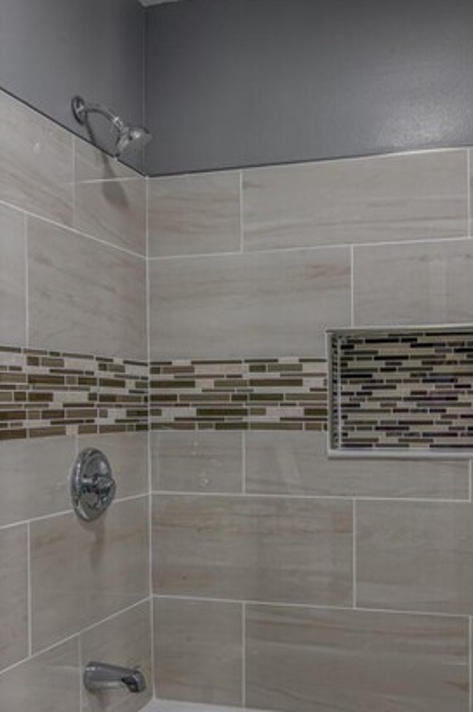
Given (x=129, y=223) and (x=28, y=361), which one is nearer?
(x=28, y=361)

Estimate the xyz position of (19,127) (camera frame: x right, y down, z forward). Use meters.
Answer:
(-0.48, -0.50, 1.99)

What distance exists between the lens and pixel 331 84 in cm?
250

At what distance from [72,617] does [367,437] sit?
36.4 inches

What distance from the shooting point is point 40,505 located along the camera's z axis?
2020mm

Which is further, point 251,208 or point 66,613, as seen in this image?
point 251,208

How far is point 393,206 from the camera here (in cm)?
242

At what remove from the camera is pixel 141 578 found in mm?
2540

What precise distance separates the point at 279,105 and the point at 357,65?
9.5 inches

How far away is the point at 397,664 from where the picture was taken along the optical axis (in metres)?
2.37

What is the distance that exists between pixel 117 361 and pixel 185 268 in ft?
1.20

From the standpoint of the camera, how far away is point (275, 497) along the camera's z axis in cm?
250

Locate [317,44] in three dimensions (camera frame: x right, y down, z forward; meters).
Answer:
(0.23, -0.86, 2.52)

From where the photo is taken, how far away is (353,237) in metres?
2.46

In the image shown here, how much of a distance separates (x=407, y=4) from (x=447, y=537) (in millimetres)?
1443

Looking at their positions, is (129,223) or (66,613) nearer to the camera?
(66,613)

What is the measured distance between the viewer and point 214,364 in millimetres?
2574

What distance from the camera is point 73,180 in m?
2.23

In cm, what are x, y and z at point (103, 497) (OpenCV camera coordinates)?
(-34, 37, 227)

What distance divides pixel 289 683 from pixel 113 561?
0.62 m

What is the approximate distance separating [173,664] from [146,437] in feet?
2.21
